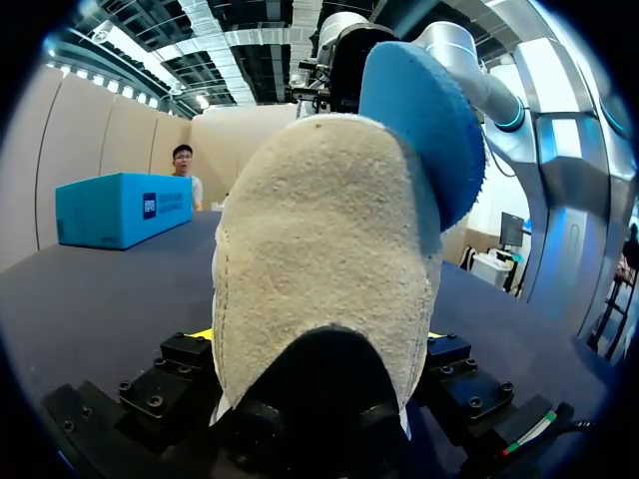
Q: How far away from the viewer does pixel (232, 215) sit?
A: About 0.05 m.
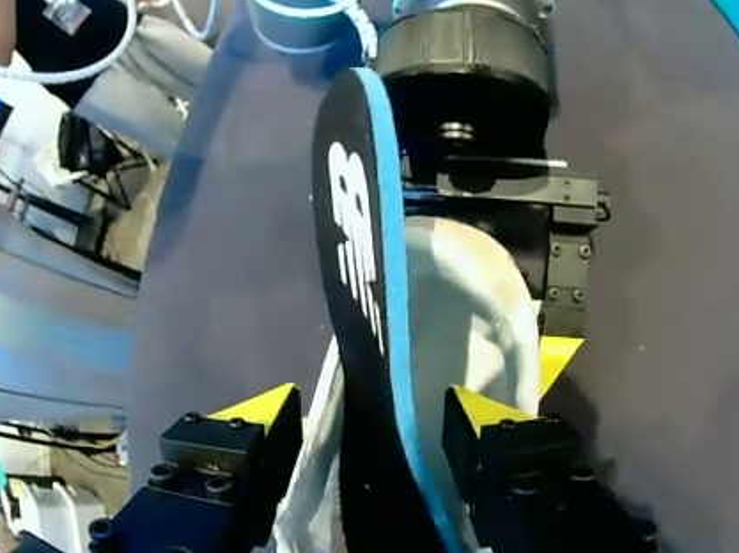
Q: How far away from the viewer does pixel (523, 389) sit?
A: About 0.12 m.
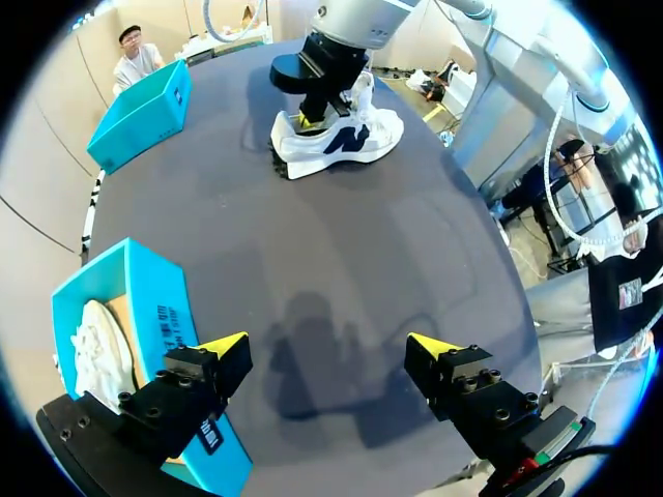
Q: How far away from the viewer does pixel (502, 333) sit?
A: About 0.32 m.
